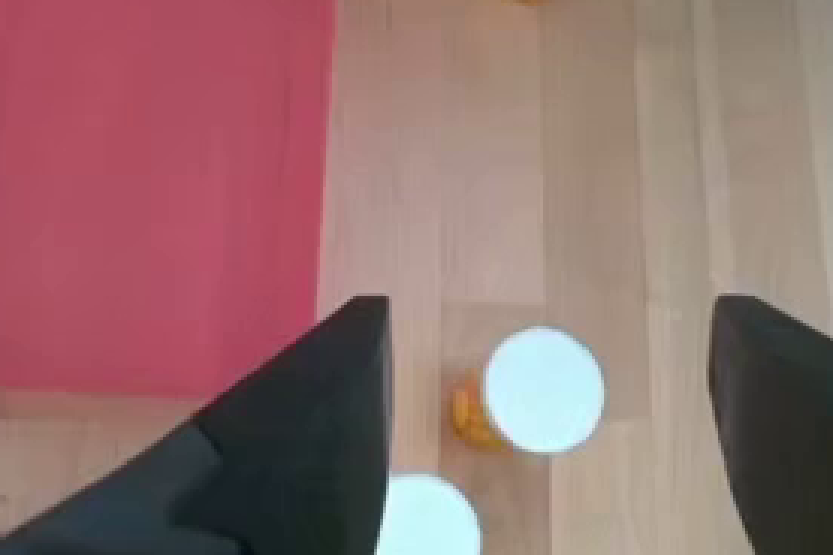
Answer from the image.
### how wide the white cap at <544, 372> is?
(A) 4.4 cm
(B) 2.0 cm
A

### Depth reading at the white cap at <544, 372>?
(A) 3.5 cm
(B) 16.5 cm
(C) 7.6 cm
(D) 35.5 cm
D

